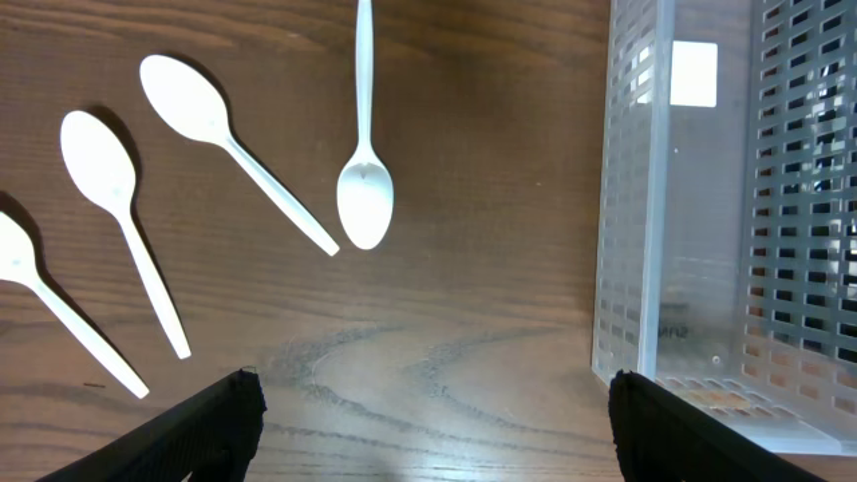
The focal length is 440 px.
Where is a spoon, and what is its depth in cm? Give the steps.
Pixel: (189, 105)
Endpoints: (143, 62), (317, 221)
Apparent size = √((317 - 143)² + (221 - 62)²) = 236 px
Actual size ≈ 15.1 cm
Distance = focal length · actual size / apparent size = 440 · 15.1 / 236 = 28.2 cm
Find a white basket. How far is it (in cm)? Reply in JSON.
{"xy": [727, 296], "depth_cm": 30.7}
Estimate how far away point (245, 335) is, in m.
0.291
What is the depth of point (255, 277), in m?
0.291
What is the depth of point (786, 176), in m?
0.272
